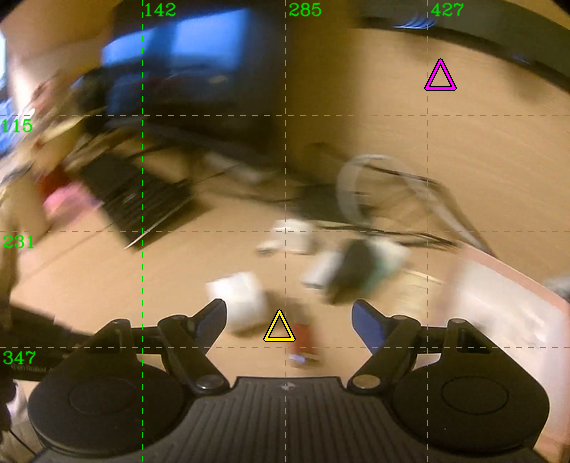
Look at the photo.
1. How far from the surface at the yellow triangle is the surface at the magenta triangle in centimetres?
About 37.8 cm.
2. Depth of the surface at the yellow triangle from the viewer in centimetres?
Its depth is about 26.9 cm.
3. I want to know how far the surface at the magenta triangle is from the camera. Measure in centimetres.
26.0 cm.
